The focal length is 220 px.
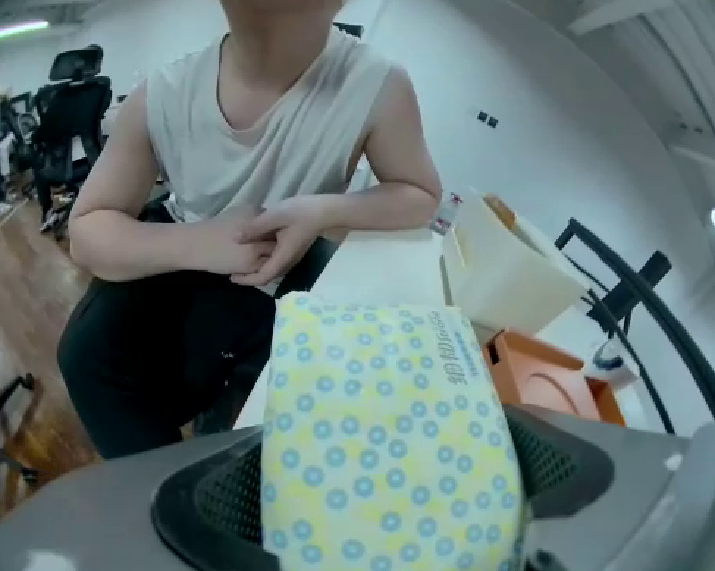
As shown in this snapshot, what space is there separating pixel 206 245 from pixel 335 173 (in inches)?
8.54

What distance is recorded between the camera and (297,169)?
31.1 centimetres

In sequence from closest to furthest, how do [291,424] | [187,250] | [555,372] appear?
[291,424] < [555,372] < [187,250]

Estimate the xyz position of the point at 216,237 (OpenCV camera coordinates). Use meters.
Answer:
(-0.167, -0.059, 0.246)

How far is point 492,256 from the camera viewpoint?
0.669 feet

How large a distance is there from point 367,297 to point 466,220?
0.605ft

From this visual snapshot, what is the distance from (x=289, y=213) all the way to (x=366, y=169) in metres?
1.882

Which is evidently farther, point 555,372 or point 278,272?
point 278,272

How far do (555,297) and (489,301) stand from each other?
0.082 meters

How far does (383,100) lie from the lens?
0.884ft

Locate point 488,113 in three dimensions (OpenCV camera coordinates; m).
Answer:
(1.162, -1.670, 1.610)

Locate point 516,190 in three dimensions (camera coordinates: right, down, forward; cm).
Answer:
(161.0, -104.3, 188.8)

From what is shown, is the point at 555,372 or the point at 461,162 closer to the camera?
the point at 555,372

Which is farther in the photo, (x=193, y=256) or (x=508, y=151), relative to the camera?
(x=508, y=151)

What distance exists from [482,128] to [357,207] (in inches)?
89.73

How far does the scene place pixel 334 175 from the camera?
344 millimetres

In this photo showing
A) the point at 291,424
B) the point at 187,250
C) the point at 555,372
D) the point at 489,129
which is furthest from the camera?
the point at 489,129

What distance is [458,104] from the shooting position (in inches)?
64.91

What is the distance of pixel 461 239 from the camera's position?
29.4 cm

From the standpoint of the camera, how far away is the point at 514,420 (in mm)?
69

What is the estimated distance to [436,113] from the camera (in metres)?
1.748

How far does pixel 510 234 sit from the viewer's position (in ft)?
0.599

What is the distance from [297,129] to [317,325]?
300 millimetres
